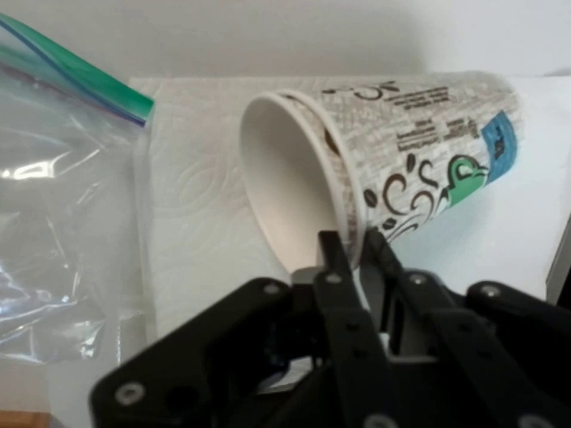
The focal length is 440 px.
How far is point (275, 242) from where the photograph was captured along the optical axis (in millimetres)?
216

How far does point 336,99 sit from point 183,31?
3.43 inches

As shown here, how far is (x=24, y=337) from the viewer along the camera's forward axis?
0.702ft

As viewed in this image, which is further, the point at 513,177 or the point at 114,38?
the point at 513,177

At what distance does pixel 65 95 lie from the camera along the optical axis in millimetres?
187

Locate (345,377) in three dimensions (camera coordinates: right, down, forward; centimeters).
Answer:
(1.1, 3.0, 8.0)

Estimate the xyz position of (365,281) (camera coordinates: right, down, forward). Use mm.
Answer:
(29, 25, 162)

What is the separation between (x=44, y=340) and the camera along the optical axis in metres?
0.218

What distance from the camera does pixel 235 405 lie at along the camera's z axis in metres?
0.105

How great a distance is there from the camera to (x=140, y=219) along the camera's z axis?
0.713 feet

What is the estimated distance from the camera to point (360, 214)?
15.7 cm

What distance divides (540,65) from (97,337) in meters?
0.308

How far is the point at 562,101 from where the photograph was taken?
0.293 meters

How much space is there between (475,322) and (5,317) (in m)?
0.211

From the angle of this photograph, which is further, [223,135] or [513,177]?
[513,177]

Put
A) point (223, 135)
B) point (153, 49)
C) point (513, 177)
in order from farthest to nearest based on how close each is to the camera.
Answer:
1. point (513, 177)
2. point (223, 135)
3. point (153, 49)

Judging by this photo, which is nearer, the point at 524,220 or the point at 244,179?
the point at 244,179

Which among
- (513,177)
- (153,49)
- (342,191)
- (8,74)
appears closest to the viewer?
(342,191)

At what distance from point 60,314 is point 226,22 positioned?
0.546ft

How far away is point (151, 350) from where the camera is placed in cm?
9.5

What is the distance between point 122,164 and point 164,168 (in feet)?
0.065

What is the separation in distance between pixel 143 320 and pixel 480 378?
0.626 feet

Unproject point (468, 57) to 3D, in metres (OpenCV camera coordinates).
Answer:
(0.107, -0.091, 0.260)
